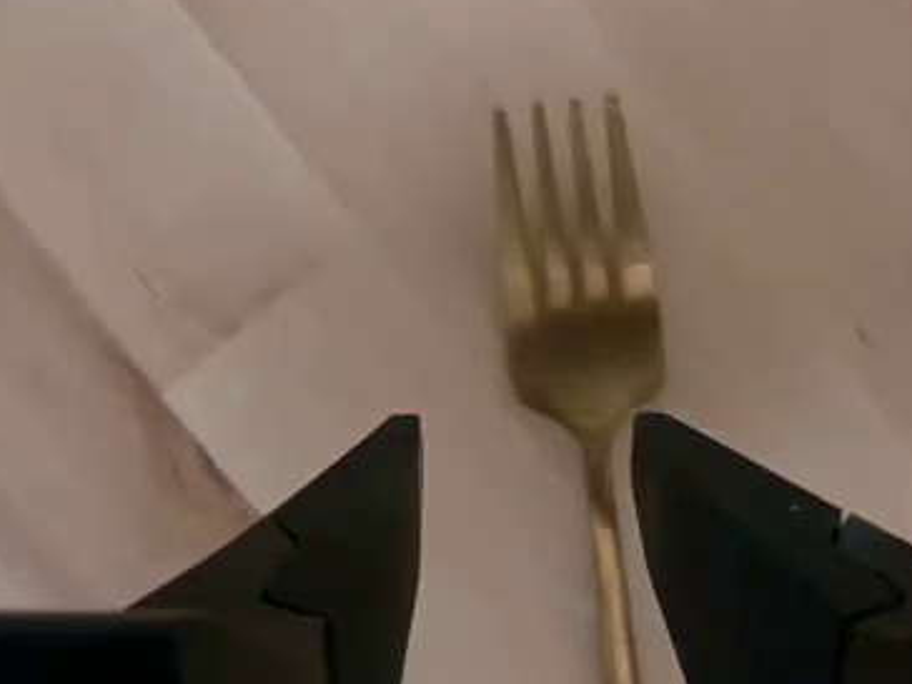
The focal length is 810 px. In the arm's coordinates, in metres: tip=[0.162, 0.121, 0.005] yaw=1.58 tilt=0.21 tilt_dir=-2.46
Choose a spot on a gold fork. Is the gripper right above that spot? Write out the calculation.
Gold fork: at (575, 352)
Going straight down, the gripper lands at: (545, 396)
Error right in the image ≈ 0.004 m
Error up in the image ≈ 0.007 m
Image right, in the arm's axes = (cos(yaw), sin(yaw)) = (cos(1.58), sin(1.58)) = (-0.009, 1.000)
Image up, in the arm's axes = (-sin(yaw), cos(yaw)) = (-1.000, -0.009)
Move = error right × image right + error up × image up = 0.004 × (-0.009, 1.000) + 0.007 × (-1.000, -0.009) = (-0.007, 0.004) m
Goal = tip + move = (0.162, 0.121) + (-0.007, 0.004) = (0.155, 0.125) m
Length of the move = √((-0.007)² + 0.004²) = 0.008 m
Lined up (within 0.02 m)? 0.008 < 0.02, so yes
